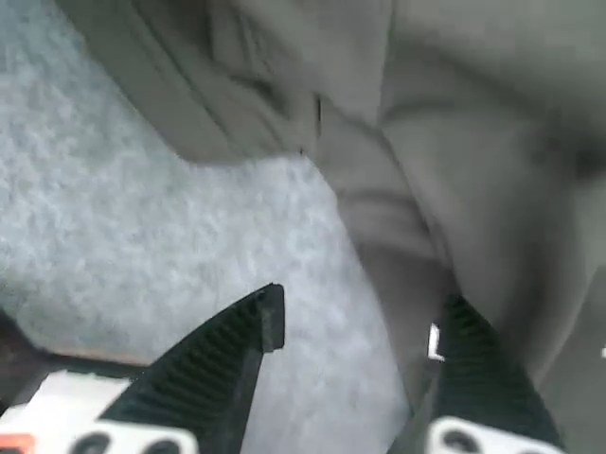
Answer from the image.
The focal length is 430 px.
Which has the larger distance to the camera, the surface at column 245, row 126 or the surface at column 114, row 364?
The surface at column 114, row 364.
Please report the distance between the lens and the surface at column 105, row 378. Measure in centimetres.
20.2 cm.
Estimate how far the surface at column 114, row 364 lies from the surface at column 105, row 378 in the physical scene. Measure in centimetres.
0.7 cm.
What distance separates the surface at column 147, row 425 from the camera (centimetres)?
7.7 cm.
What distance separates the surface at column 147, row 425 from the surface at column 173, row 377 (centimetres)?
1.3 cm.
